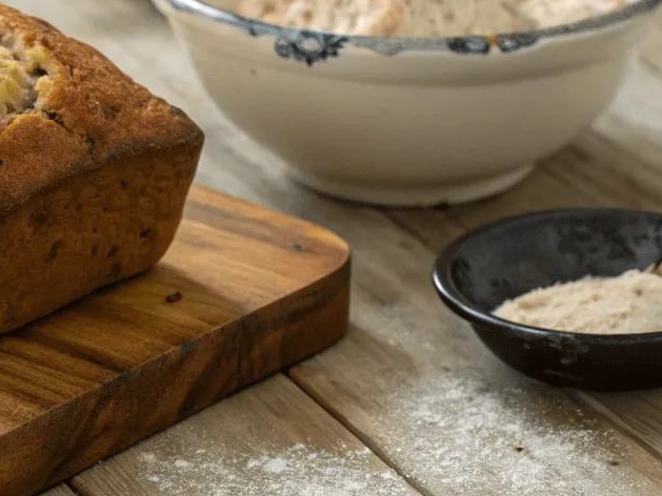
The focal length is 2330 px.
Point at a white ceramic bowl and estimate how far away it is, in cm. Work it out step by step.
Position in the image: (405, 80)
Opposite edges: (175, 27), (629, 58)
Span in pixels = √((629 - 175)² + (58 - 27)²) = 455 px
Real span ≈ 14.9 cm
Distance = focal length · real span / span in pixels = 2330 · 14.9 / 455 = 76.3 cm
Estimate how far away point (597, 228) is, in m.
0.724
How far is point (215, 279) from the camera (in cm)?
71.0
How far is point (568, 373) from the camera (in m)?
0.670
